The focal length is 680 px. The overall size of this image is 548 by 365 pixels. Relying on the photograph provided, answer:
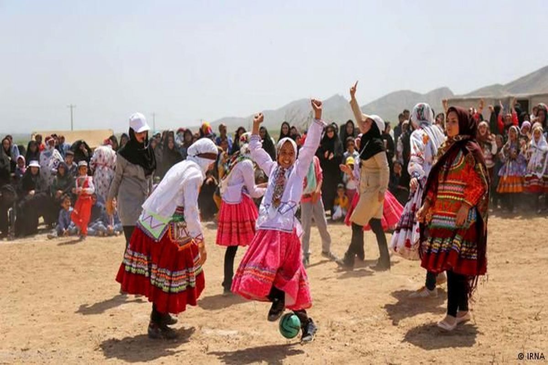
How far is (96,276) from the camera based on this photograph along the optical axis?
973 centimetres

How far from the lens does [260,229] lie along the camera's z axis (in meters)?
5.86

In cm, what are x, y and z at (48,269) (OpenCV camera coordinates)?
(-339, 131, 1029)

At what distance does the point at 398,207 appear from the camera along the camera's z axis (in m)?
9.62

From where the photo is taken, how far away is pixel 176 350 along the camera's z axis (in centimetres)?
600

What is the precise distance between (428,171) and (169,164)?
10595 mm

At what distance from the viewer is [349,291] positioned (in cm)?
775

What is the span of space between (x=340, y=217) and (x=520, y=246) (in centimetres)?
425

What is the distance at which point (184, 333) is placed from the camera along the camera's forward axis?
6.48 meters

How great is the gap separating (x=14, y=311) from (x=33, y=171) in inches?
296

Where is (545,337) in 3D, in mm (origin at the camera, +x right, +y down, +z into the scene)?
(2275, 1301, 5719)

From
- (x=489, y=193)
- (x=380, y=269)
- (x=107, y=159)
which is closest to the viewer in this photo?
(x=489, y=193)

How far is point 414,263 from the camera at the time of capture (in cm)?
933

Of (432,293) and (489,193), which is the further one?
(432,293)

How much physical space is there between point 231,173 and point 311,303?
2.36 metres

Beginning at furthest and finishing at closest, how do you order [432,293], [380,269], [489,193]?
[380,269] > [432,293] > [489,193]

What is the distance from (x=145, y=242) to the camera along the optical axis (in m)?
6.17

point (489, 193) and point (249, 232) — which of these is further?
point (249, 232)

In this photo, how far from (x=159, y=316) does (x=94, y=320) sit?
125 cm

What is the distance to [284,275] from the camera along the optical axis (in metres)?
5.78

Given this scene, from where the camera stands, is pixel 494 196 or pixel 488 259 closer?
pixel 488 259

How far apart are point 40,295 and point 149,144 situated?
238 cm

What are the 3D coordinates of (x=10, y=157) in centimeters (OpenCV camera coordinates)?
(-600, -58, 1556)
